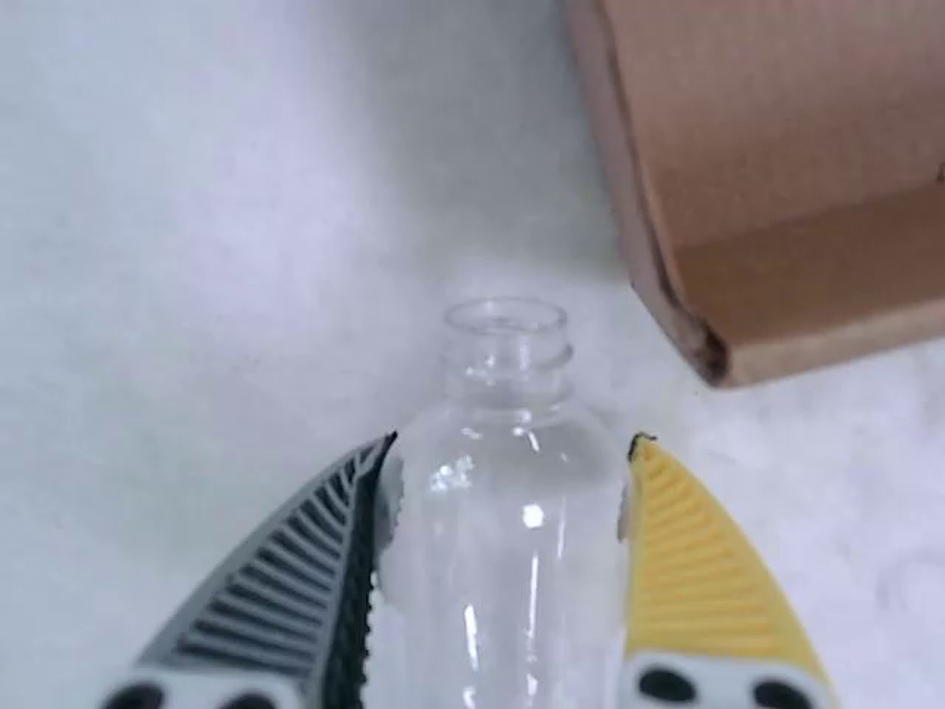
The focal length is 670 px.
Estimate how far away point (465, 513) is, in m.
0.124
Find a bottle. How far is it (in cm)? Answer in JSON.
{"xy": [504, 557], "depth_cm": 12.5}
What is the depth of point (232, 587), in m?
0.107
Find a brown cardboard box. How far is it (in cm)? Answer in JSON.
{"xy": [772, 129], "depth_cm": 10.8}
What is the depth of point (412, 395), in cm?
12.9
